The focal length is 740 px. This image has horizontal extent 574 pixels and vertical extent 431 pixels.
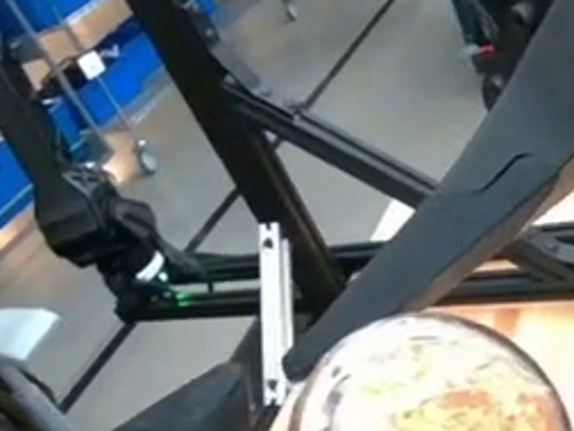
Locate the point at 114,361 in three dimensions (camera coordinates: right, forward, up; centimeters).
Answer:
(-55.7, 244.4, -48.3)

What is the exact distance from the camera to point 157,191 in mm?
3340

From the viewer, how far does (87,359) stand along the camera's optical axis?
252.8 cm

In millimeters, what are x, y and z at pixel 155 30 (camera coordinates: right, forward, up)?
(-91, 539, 130)

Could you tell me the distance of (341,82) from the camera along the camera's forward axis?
3467 mm

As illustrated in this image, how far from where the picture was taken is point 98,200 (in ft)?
2.434

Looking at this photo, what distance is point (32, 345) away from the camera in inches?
41.20

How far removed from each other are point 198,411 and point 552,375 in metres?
0.458

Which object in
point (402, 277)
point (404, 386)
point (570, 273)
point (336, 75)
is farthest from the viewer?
point (336, 75)

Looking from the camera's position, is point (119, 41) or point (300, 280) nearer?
point (300, 280)

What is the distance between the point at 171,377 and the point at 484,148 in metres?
2.204

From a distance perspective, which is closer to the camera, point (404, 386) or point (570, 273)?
point (404, 386)

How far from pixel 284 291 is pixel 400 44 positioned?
3110 mm

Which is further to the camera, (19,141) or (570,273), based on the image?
(19,141)

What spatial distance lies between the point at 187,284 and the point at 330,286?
0.206 meters

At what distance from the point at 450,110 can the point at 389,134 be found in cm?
24.9

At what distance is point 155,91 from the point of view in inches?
153.73

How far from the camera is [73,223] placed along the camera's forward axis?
0.734 m

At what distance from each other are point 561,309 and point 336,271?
0.208 m

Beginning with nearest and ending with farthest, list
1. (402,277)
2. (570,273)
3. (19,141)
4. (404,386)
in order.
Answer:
(404,386), (402,277), (570,273), (19,141)

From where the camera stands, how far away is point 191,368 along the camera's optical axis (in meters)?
2.202

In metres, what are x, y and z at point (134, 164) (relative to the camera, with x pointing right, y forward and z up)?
(-0.725, 3.682, 0.242)

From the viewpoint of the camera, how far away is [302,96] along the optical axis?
350.6 centimetres
